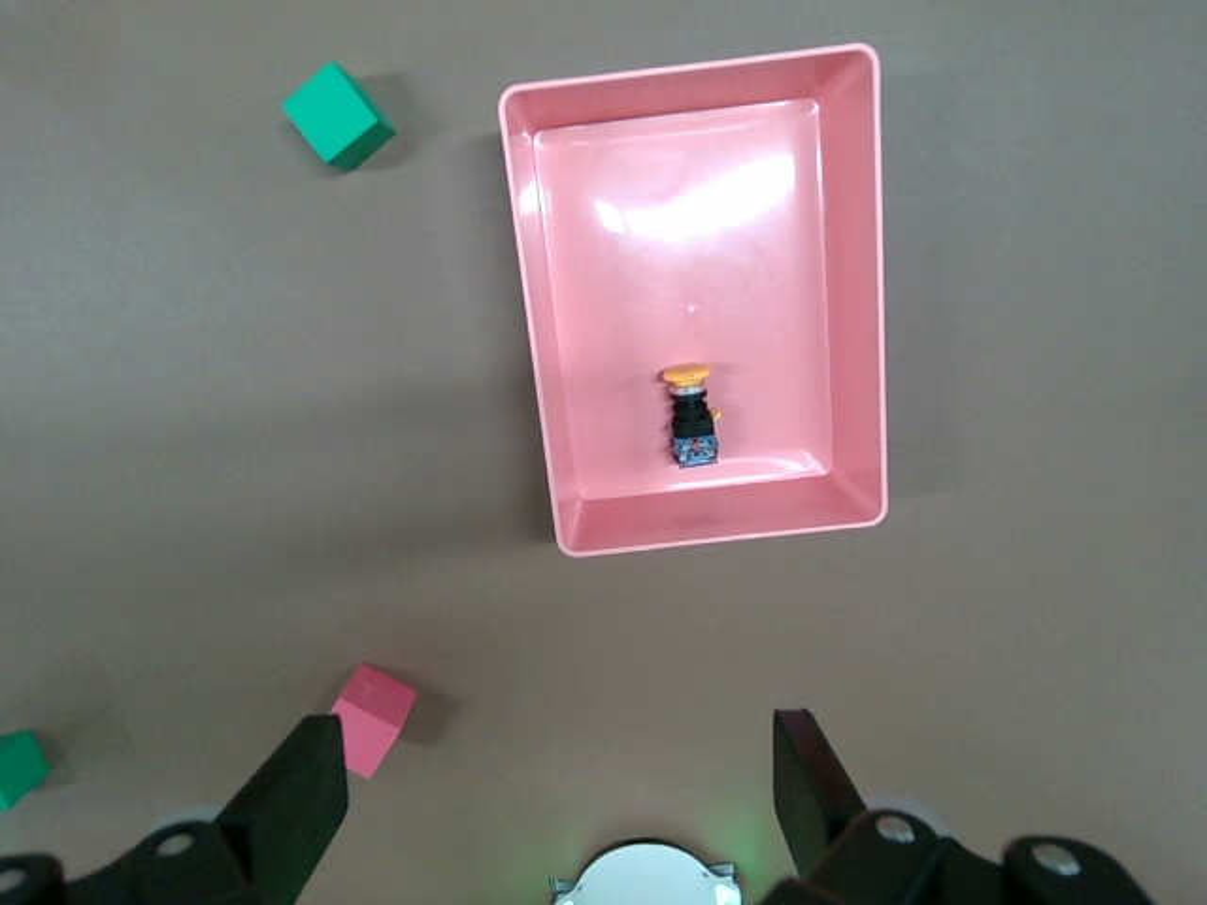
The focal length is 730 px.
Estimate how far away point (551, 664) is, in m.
0.670
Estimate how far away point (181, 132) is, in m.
0.554
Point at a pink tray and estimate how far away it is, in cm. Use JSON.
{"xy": [698, 202], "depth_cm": 56.6}
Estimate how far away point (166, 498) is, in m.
0.629
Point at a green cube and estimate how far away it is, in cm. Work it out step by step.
Pixel: (332, 112)
Edge pixels: (310, 142), (366, 94)
Apparent size = sqrt((366 - 310)**2 + (142 - 94)**2) = 74 px
Physical size ~ 5.2 cm
Depth = focal length * physical size / apparent size = 730 * 5.2 / 74 = 51.3 cm
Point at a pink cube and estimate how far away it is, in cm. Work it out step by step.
Pixel: (374, 702)
Edge pixels: (337, 704), (395, 738)
Apparent size = sqrt((395 - 337)**2 + (738 - 704)**2) = 67 px
Physical size ~ 5.8 cm
Depth = focal length * physical size / apparent size = 730 * 5.8 / 67 = 63.2 cm
